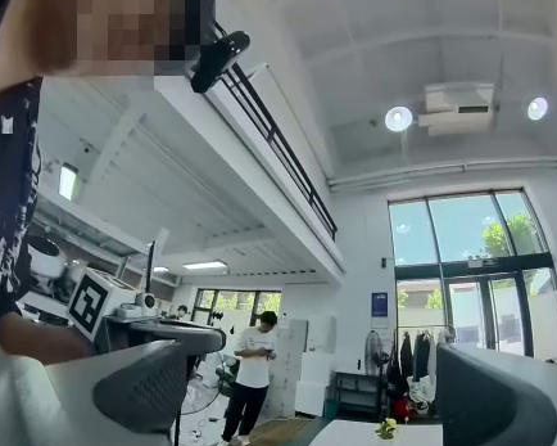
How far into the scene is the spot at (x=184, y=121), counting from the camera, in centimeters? Around 125.8cm.
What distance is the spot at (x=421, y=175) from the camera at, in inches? 151.5in from the camera.
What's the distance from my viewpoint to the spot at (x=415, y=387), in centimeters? Its depth is about 189.7cm.
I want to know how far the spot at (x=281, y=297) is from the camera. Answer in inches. About 170.3in.
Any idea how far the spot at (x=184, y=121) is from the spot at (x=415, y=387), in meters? 4.267m
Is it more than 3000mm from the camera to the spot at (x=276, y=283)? yes
